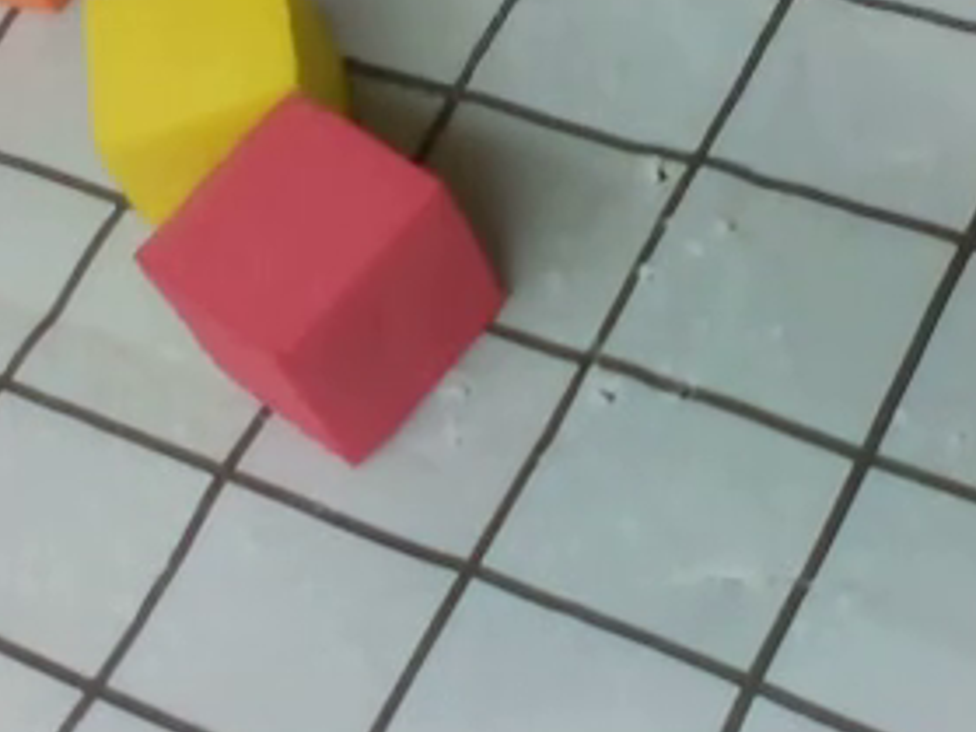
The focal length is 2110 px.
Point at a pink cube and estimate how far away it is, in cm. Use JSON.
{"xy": [323, 267], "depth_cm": 30.3}
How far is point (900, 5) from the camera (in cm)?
34.8
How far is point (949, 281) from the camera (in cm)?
32.1
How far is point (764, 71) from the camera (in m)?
0.348
